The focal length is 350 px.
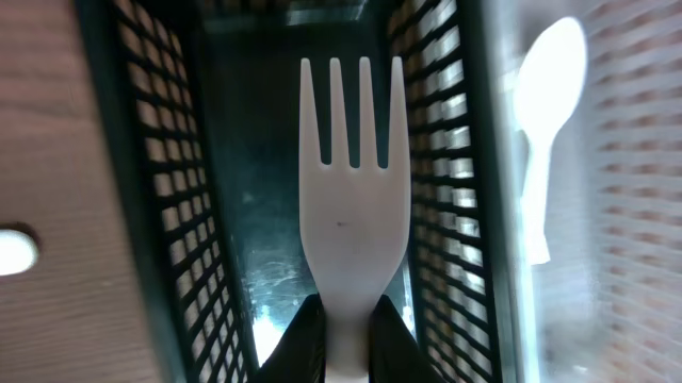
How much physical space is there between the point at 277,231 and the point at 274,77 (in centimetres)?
8.4

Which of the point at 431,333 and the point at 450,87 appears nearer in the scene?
the point at 431,333

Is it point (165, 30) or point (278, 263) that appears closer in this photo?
point (165, 30)

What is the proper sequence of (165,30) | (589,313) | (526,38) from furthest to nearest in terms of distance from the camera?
(589,313) → (526,38) → (165,30)

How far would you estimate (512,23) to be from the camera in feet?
0.687

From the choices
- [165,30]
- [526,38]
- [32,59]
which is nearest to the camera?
[165,30]

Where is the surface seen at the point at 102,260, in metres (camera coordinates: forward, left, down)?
(0.184, 0.130, 0.037)

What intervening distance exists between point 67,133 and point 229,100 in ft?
0.273

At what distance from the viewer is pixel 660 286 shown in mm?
255

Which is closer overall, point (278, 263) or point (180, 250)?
point (180, 250)

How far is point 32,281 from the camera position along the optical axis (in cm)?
17.9

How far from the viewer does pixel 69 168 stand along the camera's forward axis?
17.7cm

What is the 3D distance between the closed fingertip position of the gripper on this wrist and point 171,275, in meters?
0.060

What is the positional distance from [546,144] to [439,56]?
0.118 meters

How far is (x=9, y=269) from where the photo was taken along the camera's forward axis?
0.572ft

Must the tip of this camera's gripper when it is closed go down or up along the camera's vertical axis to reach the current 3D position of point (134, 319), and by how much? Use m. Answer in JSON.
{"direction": "down", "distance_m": 0.037}

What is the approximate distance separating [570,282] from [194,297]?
241 millimetres

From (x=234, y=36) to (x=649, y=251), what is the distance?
0.314 m

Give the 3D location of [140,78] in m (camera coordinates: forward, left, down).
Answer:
(0.116, 0.069, -0.038)

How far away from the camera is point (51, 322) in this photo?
18.3cm

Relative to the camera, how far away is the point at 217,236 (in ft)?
0.576

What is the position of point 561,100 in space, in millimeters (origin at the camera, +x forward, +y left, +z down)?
(217, -137, -58)

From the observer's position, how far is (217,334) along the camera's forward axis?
15.2 centimetres

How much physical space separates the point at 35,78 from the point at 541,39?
0.913 ft

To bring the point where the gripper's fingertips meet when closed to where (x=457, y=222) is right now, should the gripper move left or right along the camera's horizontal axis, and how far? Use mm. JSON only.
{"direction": "right", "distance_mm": 50}

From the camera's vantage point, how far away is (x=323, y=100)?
0.188 m

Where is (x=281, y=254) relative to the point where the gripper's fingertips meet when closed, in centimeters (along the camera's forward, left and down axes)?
(10.0, 3.4, 0.2)
